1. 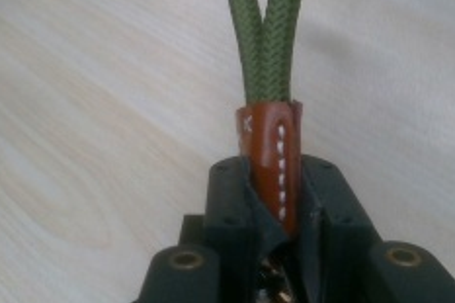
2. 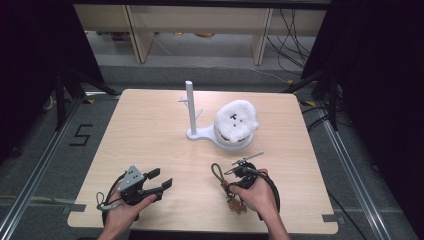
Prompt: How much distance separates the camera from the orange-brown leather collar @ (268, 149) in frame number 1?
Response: 8.9cm

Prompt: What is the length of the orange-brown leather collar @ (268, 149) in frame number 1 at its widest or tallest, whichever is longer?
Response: 2.2cm

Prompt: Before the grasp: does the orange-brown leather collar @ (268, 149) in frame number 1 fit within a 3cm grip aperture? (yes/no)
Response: Yes

